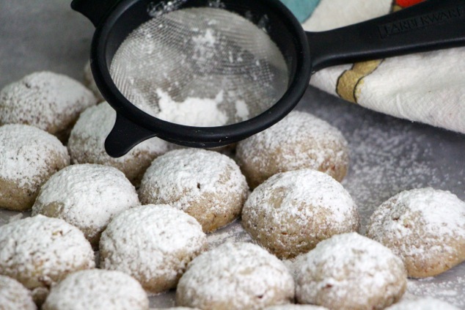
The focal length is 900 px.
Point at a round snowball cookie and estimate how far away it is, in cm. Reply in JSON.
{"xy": [298, 212], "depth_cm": 29.1}
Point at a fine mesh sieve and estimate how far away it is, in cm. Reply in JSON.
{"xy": [199, 67], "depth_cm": 34.9}
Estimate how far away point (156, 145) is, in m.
0.329
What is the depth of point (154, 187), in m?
0.306
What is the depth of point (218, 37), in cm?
34.9
